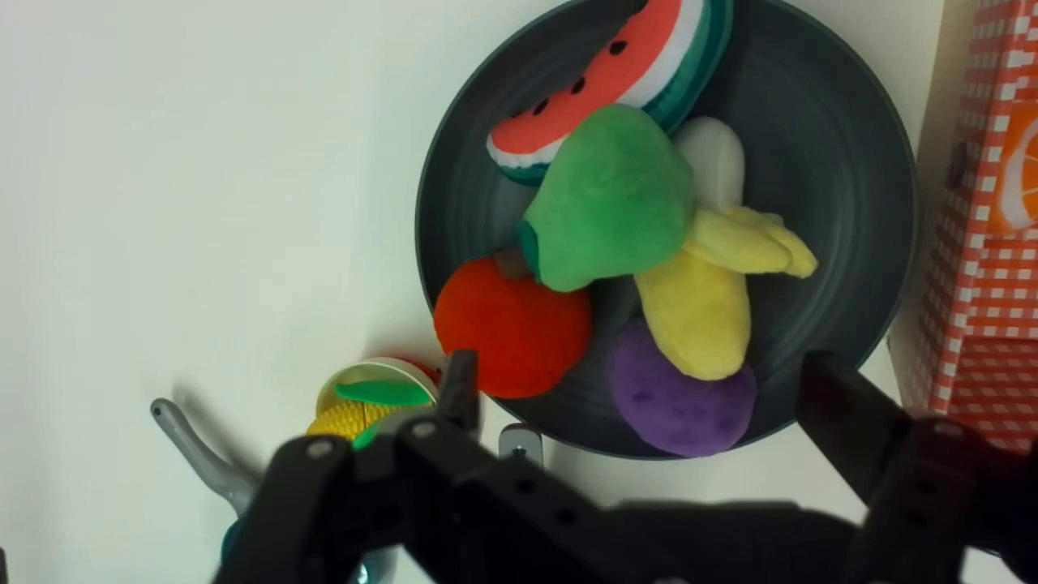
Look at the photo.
Would you mind estimating how wide the round red toy at (x=503, y=317) is? Measure in m. 0.079 m
Wider than 0.2 m? I mean the green plush toy at (x=603, y=225). Nope
Can you see whether the watermelon toy at (x=650, y=71) or the dark plate at (x=795, y=92) is farther from the camera? The dark plate
nearer the camera? the green plush toy at (x=603, y=225) or the round red toy at (x=503, y=317) The green plush toy
